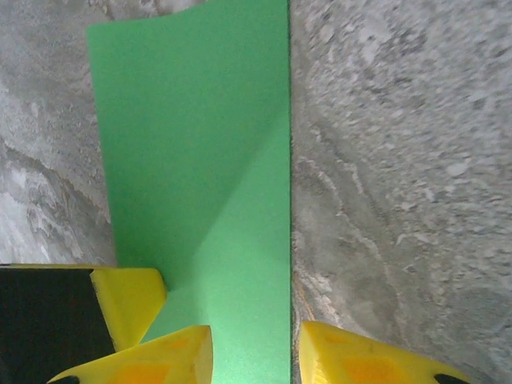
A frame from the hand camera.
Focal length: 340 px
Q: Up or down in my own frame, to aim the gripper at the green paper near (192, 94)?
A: up
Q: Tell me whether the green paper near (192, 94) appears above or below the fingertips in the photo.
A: above
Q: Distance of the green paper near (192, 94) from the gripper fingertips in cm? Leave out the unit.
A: 8.6
